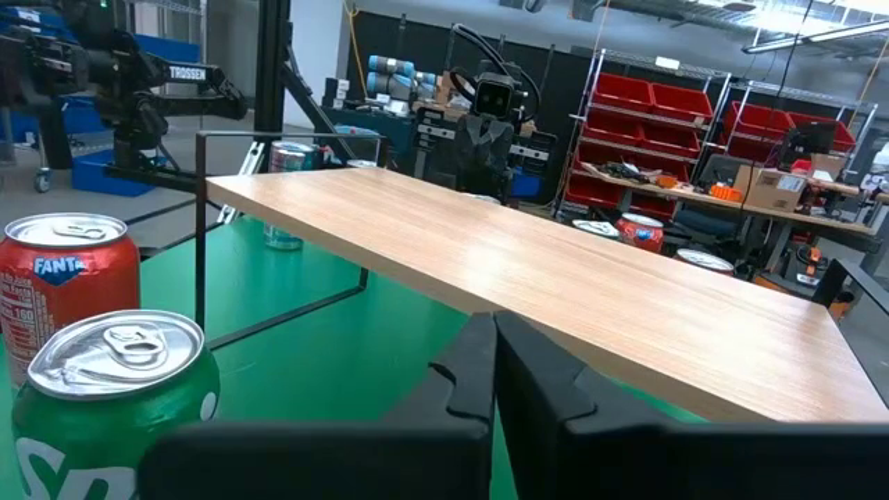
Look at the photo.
Cutting a taut straight cable from the camera to each object, which object, the green can at <121, 384> or the red can at <70, 252>, gets the shorter cable?
the green can
Sweeping your gaze down the frame from its upper edge, which would you notice first, the green can at <121, 384> or the red can at <70, 252>?
the red can
